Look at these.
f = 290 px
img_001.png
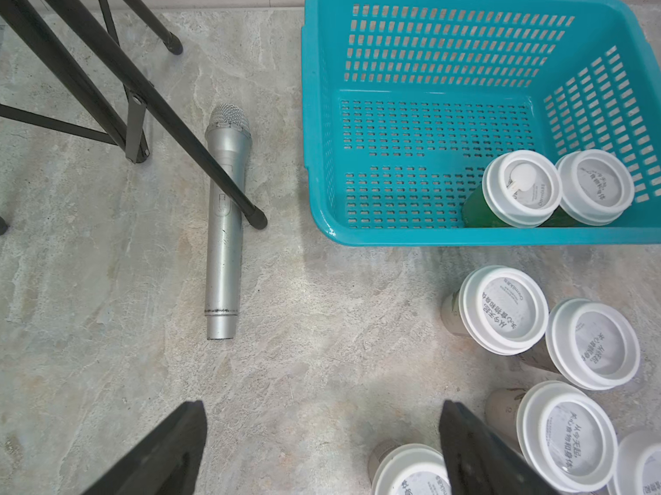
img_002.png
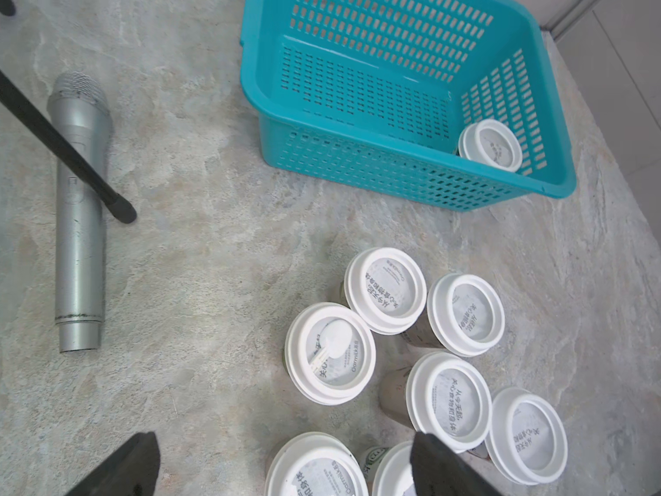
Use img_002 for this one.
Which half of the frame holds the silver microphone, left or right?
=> Left
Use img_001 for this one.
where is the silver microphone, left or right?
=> Left
